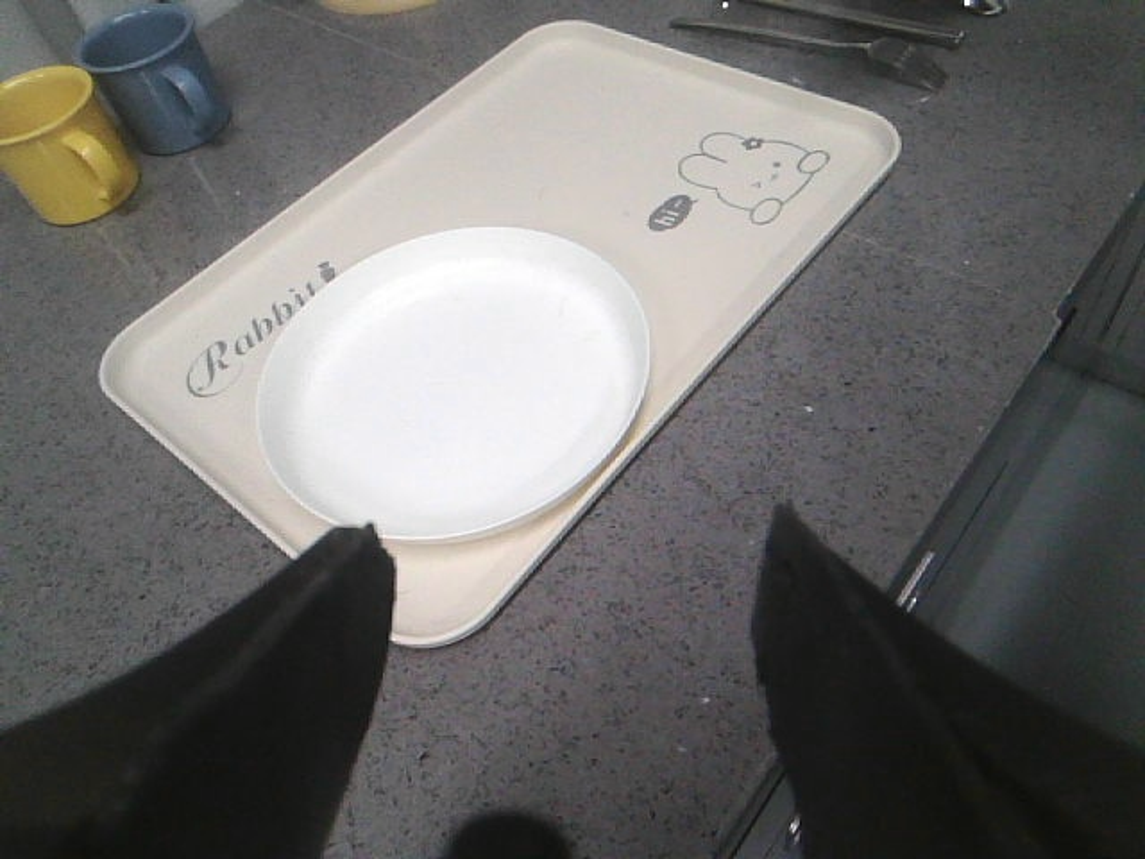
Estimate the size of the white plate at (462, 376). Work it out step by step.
True size ≈ 18.1 cm
Edges: (264, 448), (644, 321)
Size in the image = √((644 - 264)² + (448 - 321)²) = 401 px
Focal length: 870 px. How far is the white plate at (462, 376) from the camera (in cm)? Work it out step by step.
Distance = focal length · true size / size in the image = 870 · 18.1 / 401 = 39.3 cm
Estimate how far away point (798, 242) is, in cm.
44.8
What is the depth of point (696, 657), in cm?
32.6
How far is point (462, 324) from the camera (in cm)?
44.0
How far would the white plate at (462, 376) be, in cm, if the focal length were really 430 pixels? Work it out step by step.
Distance = focal length · true size / size in the image = 430 · 18.1 / 401 = 19.4 cm
